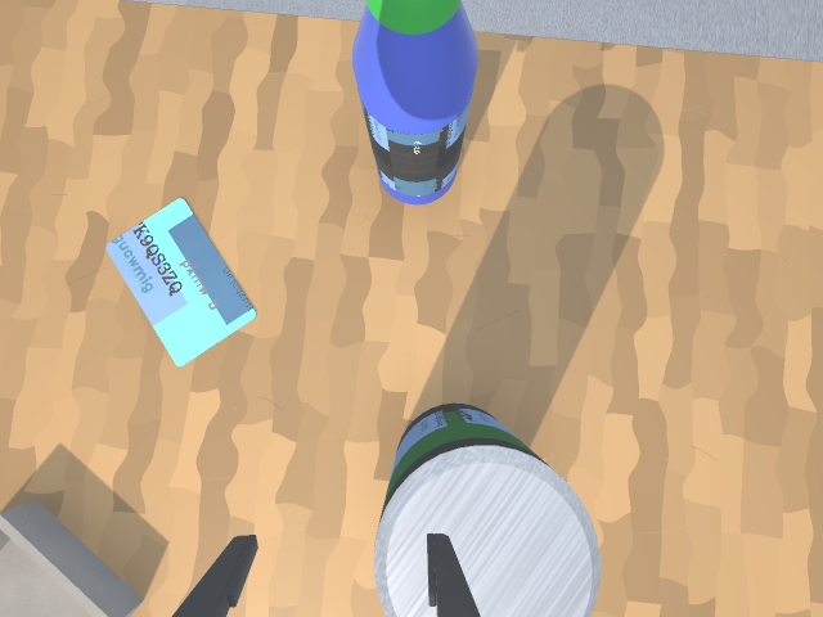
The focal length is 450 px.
The planar move that aligns the end effector with the bottle is 18 millimeters to the right and 104 millimeters up.
Measured sideways from the fingers, the position of the can is 38 millimeters to the right.
The left/right displacement of the card relative to the tool tip is 119 millimeters to the left.
From the end effector fingertips to pixel (684, 310) it is 232 millimeters.
Seen from the gripper's frame, the fingertips reach pixel (181, 131) by moving 124 millimeters to the left, 92 millimeters up and 210 millimeters forward.
